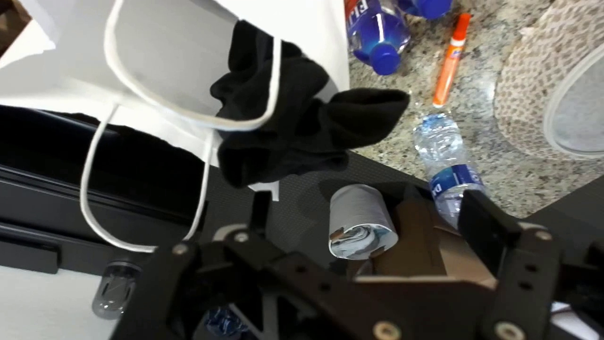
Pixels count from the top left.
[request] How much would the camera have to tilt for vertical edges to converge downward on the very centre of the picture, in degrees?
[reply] 49 deg
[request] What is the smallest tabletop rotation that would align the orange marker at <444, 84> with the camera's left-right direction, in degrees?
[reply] 87 deg
